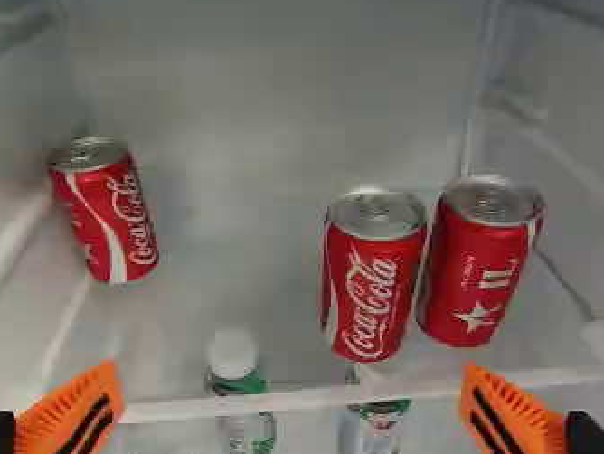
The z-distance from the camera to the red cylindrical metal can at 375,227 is 231 mm.
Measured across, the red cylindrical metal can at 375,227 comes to 52 mm.
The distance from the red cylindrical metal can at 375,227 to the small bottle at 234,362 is 168 mm.
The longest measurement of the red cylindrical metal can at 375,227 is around 110 mm.
